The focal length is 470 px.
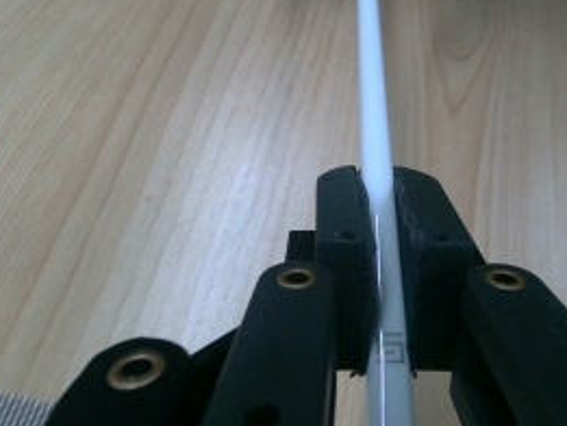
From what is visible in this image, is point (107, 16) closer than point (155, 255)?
No

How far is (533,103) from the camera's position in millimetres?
183

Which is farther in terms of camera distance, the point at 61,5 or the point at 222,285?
the point at 61,5

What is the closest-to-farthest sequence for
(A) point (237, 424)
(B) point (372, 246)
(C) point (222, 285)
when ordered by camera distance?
(A) point (237, 424), (B) point (372, 246), (C) point (222, 285)

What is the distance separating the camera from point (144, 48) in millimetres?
212

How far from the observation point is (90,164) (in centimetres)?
18.4

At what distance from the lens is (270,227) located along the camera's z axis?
0.165 m

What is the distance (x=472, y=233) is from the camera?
0.157 metres

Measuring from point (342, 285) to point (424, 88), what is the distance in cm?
13.5

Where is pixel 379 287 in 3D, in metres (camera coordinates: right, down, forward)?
(0.019, 0.015, 0.092)

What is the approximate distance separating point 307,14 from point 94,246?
0.136 metres

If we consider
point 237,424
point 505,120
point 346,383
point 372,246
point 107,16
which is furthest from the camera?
point 107,16

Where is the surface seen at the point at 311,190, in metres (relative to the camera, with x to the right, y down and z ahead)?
(0.011, -0.008, 0.171)

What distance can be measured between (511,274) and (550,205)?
0.106 m

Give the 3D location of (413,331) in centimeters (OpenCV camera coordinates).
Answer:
(2.4, 2.2, 8.4)

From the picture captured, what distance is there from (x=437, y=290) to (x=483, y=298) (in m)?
0.013

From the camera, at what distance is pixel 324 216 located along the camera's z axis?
0.296 feet

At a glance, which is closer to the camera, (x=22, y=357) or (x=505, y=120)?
(x=22, y=357)

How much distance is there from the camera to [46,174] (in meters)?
0.183

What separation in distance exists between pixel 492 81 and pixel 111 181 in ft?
0.512

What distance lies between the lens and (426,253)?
79mm

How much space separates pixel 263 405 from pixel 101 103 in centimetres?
17.4

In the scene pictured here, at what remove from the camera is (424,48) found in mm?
201
